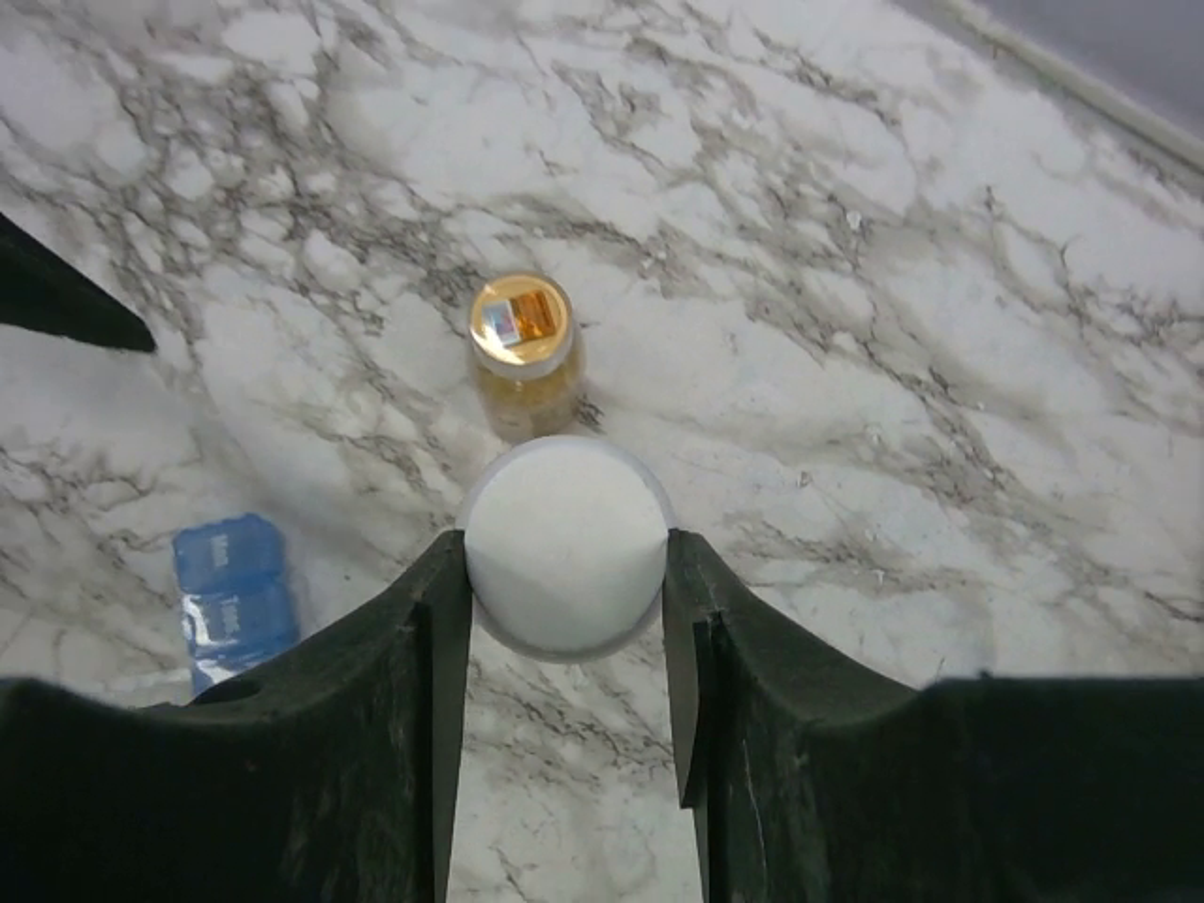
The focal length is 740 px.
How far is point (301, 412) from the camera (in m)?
0.36
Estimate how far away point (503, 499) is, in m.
0.14
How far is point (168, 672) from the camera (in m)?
0.33
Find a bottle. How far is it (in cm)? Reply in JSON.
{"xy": [523, 333], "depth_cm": 27.5}
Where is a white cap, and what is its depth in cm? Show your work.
Pixel: (567, 522)
Endpoints: (548, 439), (594, 656)
Apparent size = √((594 - 548)² + (656 - 439)²) = 222 px
Actual size ≈ 4.2 cm
Depth = focal length · actual size / apparent size = 740 · 4.2 / 222 = 14.0 cm
